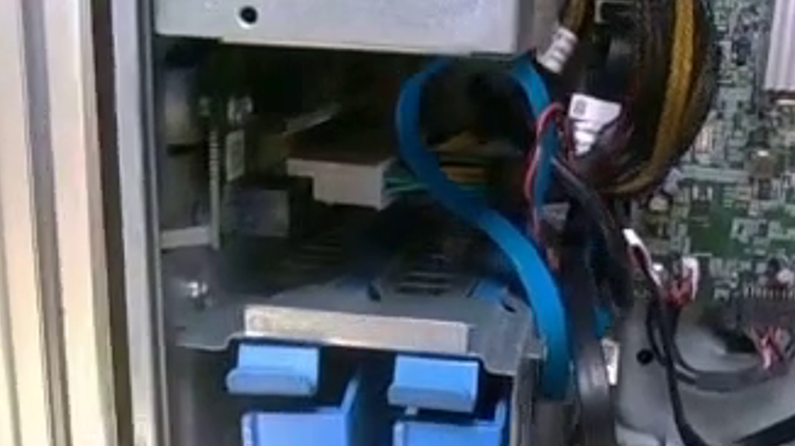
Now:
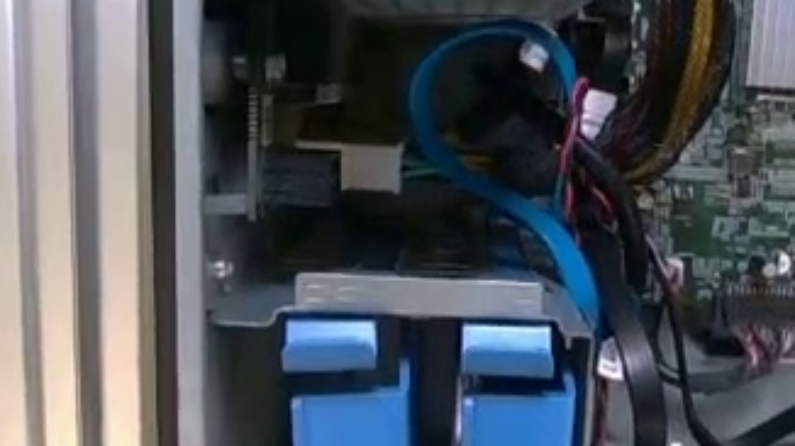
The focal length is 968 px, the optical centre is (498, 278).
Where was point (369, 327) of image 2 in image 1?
[312, 355]
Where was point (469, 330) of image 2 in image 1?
[401, 361]
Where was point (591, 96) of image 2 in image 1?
[589, 107]
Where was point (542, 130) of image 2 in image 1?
[519, 151]
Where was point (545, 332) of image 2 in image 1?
[471, 367]
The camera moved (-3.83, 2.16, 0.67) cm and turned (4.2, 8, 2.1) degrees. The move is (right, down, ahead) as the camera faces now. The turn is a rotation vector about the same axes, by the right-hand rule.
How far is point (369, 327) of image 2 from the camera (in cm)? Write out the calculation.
Same point in image 1: (312, 355)
Lens distortion: small
Without the rotation = (312, 355) rotated by (-4.2, -8, -2.1) degrees = (169, 441)
Disparity in x = 169 - 369 = -200 px
Pixels from centre = 169 - 498 = -329 px
Depth = (focal length * move right - pixels from centre * move ahead) / disparity = (968 * (-3.83) - (-329) * 0.67) / (-200) = (-3707.44 - (-220.43)) / (-200) = -3487.01 / (-200) = 17.4 cm
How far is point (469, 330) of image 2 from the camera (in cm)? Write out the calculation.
Same point in image 1: (401, 361)
Lens distortion: small
Without the rotation = (401, 361) rotated by (-4.2, -8, -2.1) degrees = (265, 442)
Disparity in x = 265 - 469 = -204 px
Pixels from centre = 265 - 498 = -233 px
Depth = (focal length * move right - pixels from centre * move ahead) / disparity = (968 * (-3.83) - (-233) * 0.67) / (-204) = (-3707.44 - (-156.11)) / (-204) = -3551.33 / (-204) = 17.4 cm
